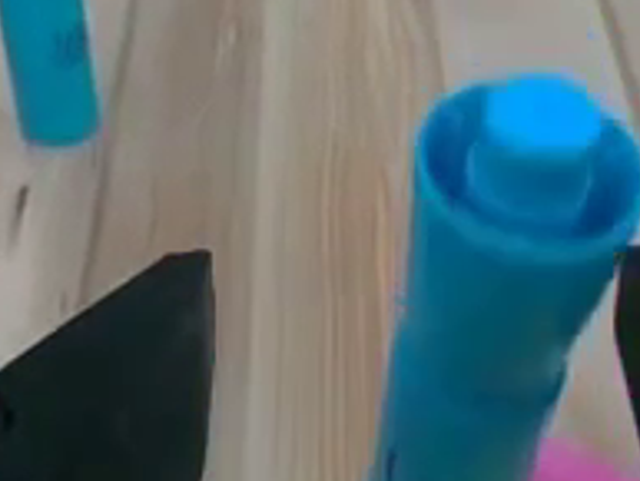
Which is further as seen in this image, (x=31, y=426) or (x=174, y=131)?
(x=174, y=131)

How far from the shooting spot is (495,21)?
0.893ft

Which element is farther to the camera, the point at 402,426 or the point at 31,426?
the point at 402,426

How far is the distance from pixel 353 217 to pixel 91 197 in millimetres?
56

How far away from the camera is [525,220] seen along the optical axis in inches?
3.13

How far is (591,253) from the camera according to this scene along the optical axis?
0.079 metres

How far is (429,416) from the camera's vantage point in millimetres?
100

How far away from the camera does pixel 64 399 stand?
2.91 inches

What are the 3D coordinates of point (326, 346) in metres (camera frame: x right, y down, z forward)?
(0.001, 0.020, 0.209)

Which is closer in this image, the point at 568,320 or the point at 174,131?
the point at 568,320

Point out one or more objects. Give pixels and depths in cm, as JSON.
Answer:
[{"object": "upright blue marker", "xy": [472, 379], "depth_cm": 9.3}]

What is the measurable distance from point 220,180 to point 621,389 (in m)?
0.093

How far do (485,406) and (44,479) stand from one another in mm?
44

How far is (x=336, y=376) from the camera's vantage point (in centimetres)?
20.5

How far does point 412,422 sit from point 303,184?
136 millimetres

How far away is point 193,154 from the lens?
23.9 cm

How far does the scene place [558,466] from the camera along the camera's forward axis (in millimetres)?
184

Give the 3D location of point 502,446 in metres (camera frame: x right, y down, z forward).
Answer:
(0.017, 0.019, 0.102)
